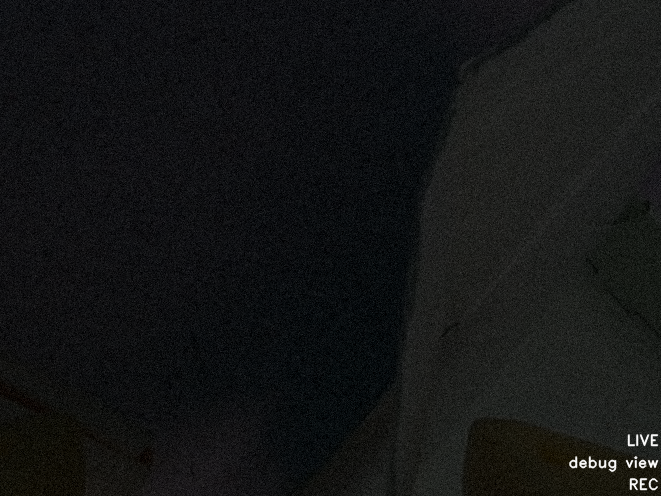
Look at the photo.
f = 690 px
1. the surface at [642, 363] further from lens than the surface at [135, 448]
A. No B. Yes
B
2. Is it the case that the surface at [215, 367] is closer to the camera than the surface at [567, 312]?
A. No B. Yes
B
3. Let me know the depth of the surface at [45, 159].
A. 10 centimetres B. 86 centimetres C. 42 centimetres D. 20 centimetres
D
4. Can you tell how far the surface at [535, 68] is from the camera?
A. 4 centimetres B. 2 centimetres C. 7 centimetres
C
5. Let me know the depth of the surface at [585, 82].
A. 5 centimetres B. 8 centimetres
B
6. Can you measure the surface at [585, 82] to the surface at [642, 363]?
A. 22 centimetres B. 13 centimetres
A
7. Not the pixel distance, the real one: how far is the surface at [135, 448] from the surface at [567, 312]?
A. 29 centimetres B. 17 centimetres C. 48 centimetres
B
